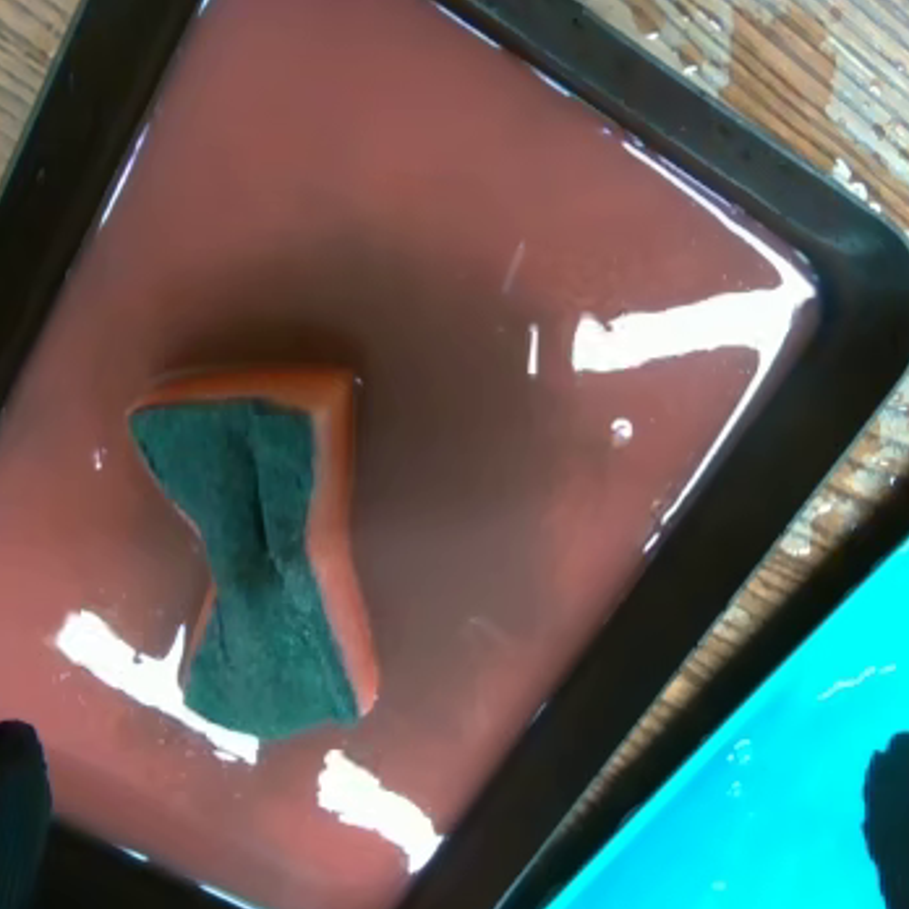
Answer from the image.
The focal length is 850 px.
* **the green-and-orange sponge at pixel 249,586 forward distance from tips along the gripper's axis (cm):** 6.9
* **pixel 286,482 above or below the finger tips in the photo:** above
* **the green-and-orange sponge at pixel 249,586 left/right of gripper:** left
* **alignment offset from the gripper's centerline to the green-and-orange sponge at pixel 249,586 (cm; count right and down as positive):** (-4.1, 2.2)
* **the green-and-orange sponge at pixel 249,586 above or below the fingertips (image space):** above
